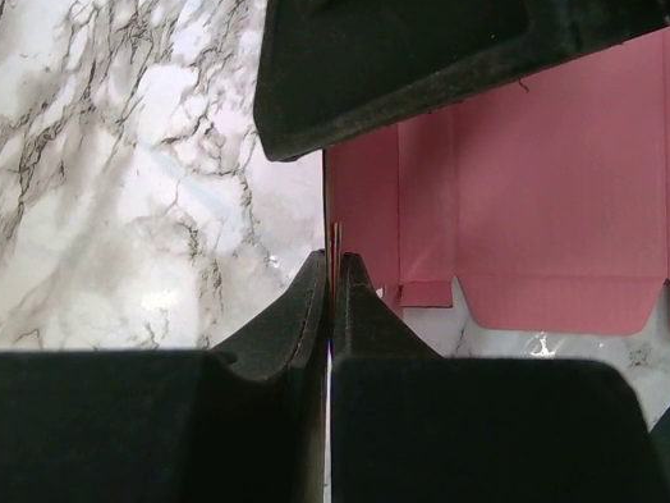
left or right from the fingertips to the pink sheet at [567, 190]: right
